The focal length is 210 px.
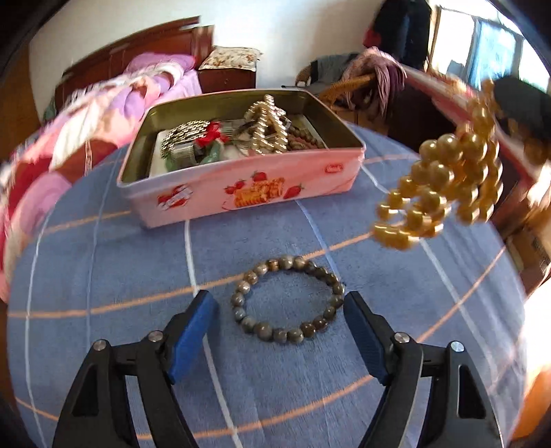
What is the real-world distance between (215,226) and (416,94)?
1486mm

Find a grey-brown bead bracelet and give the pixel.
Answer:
(288, 300)

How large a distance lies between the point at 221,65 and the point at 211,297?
1995 millimetres

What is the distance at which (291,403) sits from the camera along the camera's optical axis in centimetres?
8.6

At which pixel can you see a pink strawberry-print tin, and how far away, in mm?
[241, 185], 144 mm

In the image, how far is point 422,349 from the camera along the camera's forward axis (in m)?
0.063

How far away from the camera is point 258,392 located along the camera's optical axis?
89mm

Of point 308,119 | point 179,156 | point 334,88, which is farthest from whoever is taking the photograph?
point 334,88

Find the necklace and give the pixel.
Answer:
(444, 182)

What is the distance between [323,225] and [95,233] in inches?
7.68

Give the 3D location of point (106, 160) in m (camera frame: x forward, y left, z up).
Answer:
(0.187, 0.214, 0.097)

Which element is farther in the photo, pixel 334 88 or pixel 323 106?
pixel 334 88

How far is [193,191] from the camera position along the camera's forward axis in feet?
0.440

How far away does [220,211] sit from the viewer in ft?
0.516

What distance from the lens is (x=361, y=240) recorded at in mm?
152

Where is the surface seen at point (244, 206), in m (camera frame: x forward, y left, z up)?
(0.162, 0.026, 0.024)

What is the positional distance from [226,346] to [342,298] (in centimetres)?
7.5

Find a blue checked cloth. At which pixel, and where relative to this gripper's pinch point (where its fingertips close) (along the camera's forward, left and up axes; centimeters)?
(103, 276), offset (-1.4, 12.9, 0.6)

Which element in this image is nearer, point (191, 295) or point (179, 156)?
point (191, 295)

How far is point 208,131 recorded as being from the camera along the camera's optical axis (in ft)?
0.574

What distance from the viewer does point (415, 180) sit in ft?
0.228
